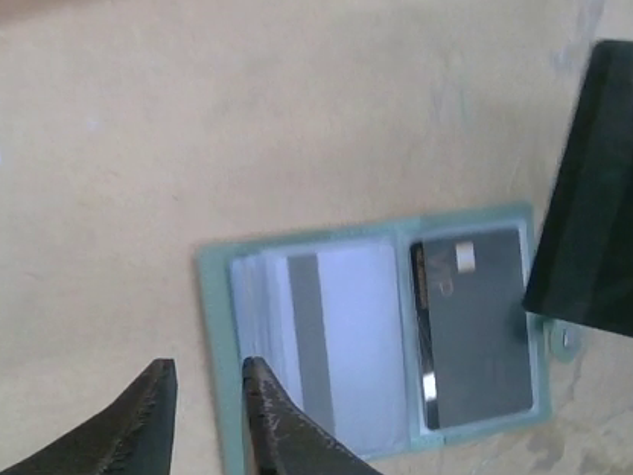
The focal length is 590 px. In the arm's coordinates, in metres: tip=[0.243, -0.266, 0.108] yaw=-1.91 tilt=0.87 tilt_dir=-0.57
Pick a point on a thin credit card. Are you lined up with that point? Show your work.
Thin credit card: pixel (467, 276)
Where the gripper would land if lowered vertically: (159, 337)
Gap right in the picture ≈ 0.136 m
Gap up in the picture ≈ 0.024 m
Picture right, in the arm's axes = (cos(yaw), sin(yaw)) = (cos(-1.91), sin(-1.91)) = (-0.333, -0.943)
Picture up, in the arm's axes = (-sin(yaw), cos(yaw)) = (0.943, -0.333)
Move = gap right × picture right + gap up × picture up = 0.136 × (-0.333, -0.943) + 0.024 × (0.943, -0.333) = (-0.023, -0.136) m
Target = tip + move = (0.243, -0.266) + (-0.023, -0.136) = (0.220, -0.402) m
Length of the move = √((-0.023)² + (-0.136)²) = 0.138 m
Lined up (within 0.02 m)? 0.138 ≥ 0.02, so no
